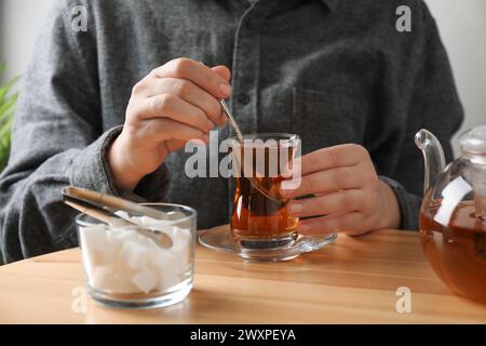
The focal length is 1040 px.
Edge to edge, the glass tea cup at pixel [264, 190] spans 50 mm.
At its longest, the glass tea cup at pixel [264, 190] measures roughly 97 mm.
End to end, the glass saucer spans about 108 mm.
